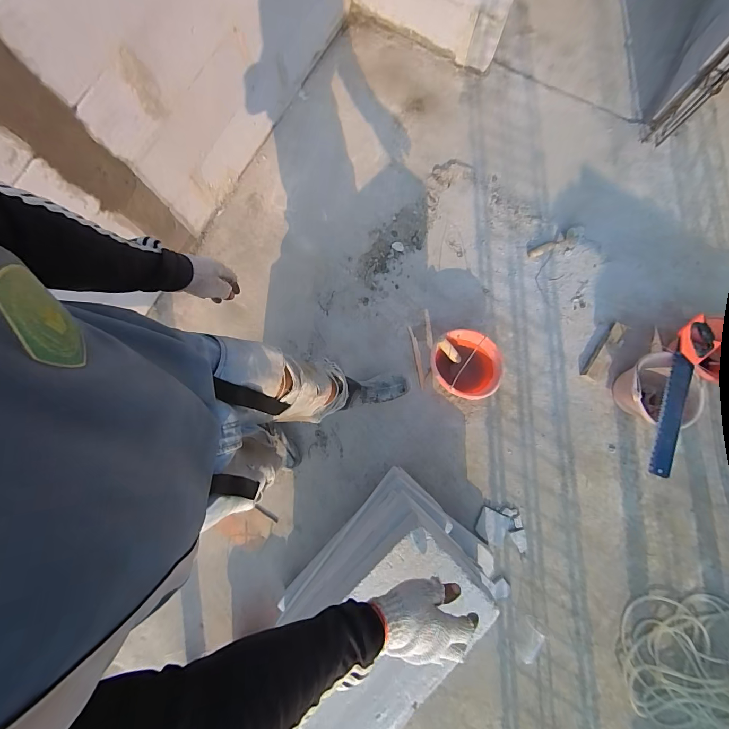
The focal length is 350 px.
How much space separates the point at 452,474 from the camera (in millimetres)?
1311

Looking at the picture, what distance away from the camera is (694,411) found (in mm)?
1187

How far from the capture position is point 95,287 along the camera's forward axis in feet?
1.469

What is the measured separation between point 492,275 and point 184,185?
1345 mm

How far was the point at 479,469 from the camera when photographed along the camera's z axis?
134.5 cm

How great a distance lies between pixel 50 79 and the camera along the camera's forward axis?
33.84 inches

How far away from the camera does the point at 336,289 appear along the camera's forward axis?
151.2cm

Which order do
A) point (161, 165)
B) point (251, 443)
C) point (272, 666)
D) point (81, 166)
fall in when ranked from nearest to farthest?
point (272, 666) → point (251, 443) → point (81, 166) → point (161, 165)

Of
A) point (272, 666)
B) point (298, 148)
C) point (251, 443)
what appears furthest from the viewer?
point (298, 148)

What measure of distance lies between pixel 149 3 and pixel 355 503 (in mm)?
1691

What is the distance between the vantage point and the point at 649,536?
128.9 cm

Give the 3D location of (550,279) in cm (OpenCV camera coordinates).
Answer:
(82.1, -37.2, 152.2)

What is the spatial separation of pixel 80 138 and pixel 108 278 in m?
0.871

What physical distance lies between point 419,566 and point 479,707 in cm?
108.7

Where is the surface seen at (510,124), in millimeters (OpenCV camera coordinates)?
(766, -1258, 1813)

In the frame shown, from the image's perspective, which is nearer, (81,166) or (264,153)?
(81,166)

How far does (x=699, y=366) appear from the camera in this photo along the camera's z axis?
121.5 cm

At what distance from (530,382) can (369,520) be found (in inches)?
33.04

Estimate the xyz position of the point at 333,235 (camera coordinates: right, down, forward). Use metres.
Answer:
(-0.143, -0.597, 1.599)

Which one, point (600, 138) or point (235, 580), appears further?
point (600, 138)

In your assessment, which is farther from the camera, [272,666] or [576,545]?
[576,545]

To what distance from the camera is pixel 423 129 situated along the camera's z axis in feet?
5.727

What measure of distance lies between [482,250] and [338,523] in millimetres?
1311
